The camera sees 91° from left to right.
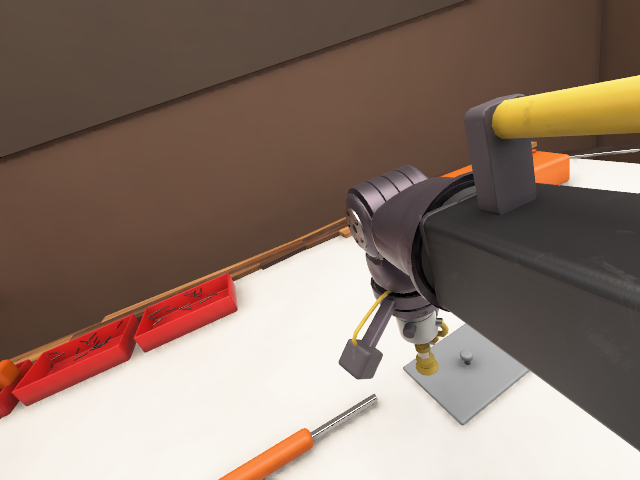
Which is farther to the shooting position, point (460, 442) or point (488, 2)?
point (488, 2)

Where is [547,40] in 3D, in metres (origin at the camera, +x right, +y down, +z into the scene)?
(0.869, -0.762, 1.209)

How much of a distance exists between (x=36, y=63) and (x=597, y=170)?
1426mm

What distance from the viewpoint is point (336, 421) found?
1.310ft

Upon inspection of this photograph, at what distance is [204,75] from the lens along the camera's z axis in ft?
3.002

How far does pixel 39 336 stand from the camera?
3.360ft

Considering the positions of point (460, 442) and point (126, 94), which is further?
point (126, 94)

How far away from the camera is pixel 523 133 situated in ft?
0.378

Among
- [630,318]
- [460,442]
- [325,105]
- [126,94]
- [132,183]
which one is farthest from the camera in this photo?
[325,105]

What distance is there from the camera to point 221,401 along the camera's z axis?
50.6 centimetres

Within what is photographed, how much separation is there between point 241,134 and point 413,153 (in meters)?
0.634

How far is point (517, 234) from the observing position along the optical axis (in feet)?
0.392

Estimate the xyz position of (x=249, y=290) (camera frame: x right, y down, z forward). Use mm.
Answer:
(-178, 128, 800)

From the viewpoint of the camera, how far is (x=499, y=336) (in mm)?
140

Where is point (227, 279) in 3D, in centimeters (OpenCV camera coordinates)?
(-23.2, 9.9, 79.3)

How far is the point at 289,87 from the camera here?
100.1 cm

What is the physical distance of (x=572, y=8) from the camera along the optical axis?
1197 millimetres

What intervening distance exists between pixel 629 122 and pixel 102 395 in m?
0.805

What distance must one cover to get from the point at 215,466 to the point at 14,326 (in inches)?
39.68

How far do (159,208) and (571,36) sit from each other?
165.8 centimetres

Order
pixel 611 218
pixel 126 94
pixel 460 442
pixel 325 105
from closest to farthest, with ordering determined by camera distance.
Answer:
pixel 611 218 → pixel 460 442 → pixel 126 94 → pixel 325 105

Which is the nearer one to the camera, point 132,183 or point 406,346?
point 406,346

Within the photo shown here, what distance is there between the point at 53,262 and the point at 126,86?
57.4cm
